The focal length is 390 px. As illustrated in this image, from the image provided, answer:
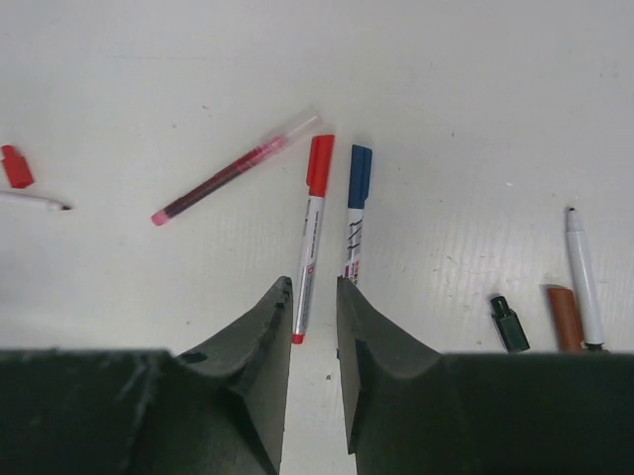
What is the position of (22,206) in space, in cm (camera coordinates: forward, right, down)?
(31.1, -24.2, -2.8)

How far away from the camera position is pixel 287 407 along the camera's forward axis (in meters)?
0.27

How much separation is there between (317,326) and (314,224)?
7.0cm

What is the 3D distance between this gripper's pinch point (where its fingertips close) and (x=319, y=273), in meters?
0.11

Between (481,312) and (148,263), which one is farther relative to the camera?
(148,263)

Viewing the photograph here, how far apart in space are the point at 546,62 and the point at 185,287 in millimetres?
280

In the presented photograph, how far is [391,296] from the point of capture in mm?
253

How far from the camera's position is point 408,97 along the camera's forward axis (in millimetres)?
247

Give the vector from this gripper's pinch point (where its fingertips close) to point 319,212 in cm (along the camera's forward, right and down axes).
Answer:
(10.4, 0.2, -3.6)

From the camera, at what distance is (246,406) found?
0.176 ft

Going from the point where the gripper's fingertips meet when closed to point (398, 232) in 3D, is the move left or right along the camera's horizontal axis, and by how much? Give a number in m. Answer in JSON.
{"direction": "right", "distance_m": 0.053}

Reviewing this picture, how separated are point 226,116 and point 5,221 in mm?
211

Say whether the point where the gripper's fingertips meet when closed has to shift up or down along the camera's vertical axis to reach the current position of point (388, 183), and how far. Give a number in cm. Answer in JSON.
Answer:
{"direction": "up", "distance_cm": 5.4}

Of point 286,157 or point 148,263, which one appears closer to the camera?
point 286,157

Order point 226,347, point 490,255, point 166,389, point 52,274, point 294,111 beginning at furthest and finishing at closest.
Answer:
point 52,274, point 294,111, point 490,255, point 226,347, point 166,389

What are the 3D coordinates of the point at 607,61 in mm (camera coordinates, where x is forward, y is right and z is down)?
(224, 169, -104)

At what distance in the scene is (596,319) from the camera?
0.732ft

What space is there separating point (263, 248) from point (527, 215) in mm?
172

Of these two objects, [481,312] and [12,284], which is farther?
[12,284]

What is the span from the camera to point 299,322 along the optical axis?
0.841 feet

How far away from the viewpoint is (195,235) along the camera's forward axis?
11.04 inches

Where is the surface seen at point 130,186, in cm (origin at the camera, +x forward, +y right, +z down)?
(29.0, -14.3, -4.1)

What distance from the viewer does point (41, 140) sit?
30.6cm

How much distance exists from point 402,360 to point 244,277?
21.3 cm

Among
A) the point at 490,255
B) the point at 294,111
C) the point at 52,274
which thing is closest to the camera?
the point at 490,255

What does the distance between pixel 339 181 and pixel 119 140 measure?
173mm

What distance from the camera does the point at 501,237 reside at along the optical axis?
0.24m
